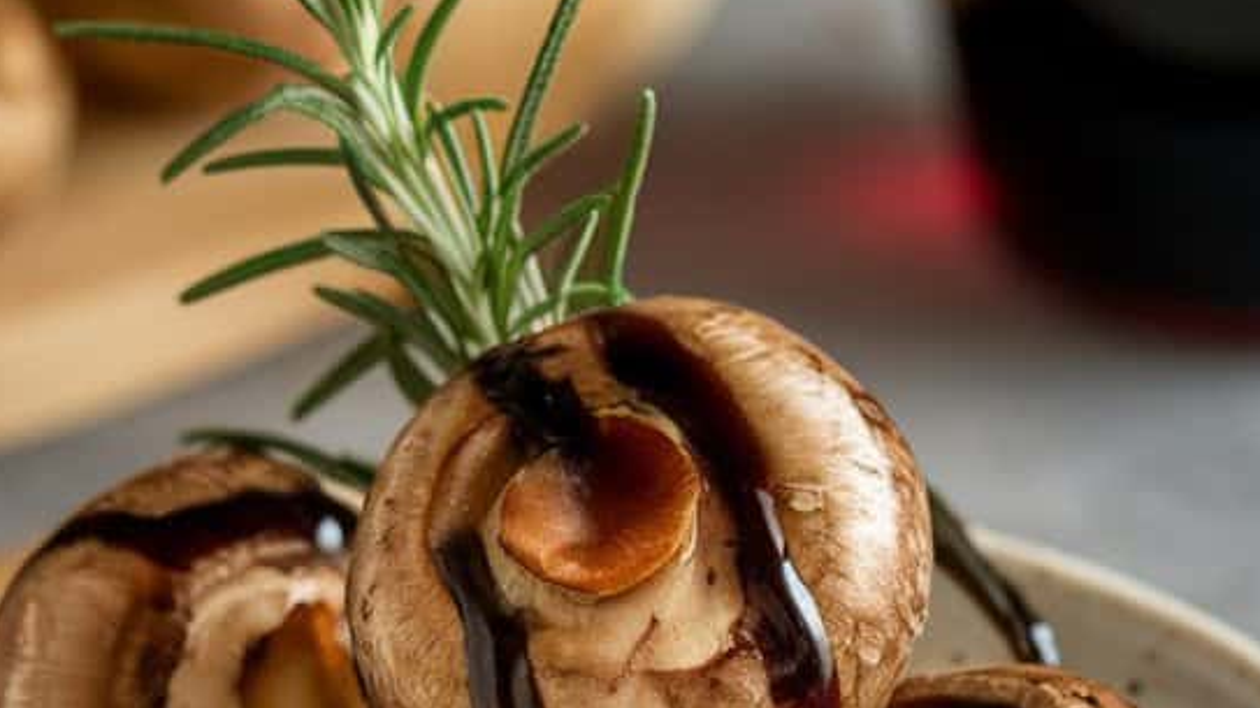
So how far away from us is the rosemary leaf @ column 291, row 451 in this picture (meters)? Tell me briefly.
In camera coordinates, the rosemary leaf @ column 291, row 451 has a depth of 0.531 meters.

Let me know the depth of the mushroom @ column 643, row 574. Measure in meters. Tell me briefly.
From the viewpoint of this photo, the mushroom @ column 643, row 574 is 0.465 meters away.

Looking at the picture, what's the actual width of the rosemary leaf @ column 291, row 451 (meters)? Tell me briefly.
The estimated width of the rosemary leaf @ column 291, row 451 is 0.002 meters.

